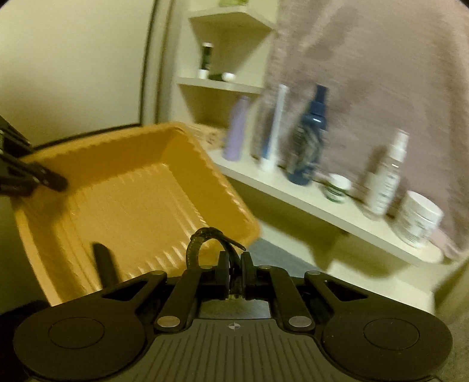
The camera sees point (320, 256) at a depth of 33.6 cm.
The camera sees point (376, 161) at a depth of 28.4 cm.
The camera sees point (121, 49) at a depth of 38.8 cm.
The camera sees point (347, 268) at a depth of 32.2 cm.
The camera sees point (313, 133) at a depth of 29.5 cm.
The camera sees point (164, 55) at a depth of 46.4 cm.
